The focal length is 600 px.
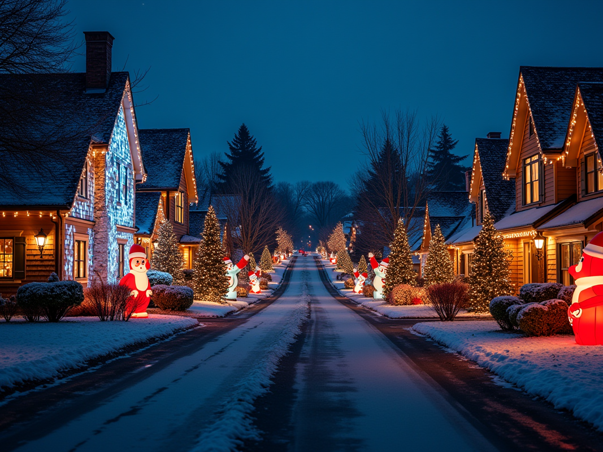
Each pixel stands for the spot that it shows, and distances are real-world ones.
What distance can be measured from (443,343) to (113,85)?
2034 cm

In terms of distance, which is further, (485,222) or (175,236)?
(175,236)

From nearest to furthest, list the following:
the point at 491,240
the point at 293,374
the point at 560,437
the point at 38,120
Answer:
the point at 560,437 → the point at 293,374 → the point at 38,120 → the point at 491,240

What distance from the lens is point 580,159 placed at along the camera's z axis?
22.4 meters

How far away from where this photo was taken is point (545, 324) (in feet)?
46.2

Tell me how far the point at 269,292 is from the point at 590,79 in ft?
92.2

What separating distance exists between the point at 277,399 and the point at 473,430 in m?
2.81

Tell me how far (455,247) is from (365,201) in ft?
42.4

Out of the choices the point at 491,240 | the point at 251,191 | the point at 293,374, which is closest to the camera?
the point at 293,374

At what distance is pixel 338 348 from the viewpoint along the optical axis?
13.9 m

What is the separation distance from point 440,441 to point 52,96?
13163 mm

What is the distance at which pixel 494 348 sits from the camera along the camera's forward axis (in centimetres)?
1247

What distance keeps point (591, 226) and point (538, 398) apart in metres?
12.3

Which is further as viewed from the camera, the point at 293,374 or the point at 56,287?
the point at 56,287

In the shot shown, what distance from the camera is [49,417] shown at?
7.17 m

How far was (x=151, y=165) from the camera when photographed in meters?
39.2

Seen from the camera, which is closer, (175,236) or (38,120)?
(38,120)

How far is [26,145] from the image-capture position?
14701mm

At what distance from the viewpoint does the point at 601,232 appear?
1230 centimetres

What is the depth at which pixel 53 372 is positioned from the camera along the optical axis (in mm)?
10059

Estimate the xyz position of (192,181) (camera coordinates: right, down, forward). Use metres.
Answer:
(-7.66, -3.12, 42.09)

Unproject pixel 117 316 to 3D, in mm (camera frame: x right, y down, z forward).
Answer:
(-5880, 2878, 19157)

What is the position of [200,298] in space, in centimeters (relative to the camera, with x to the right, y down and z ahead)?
(-531, 380, 3160)
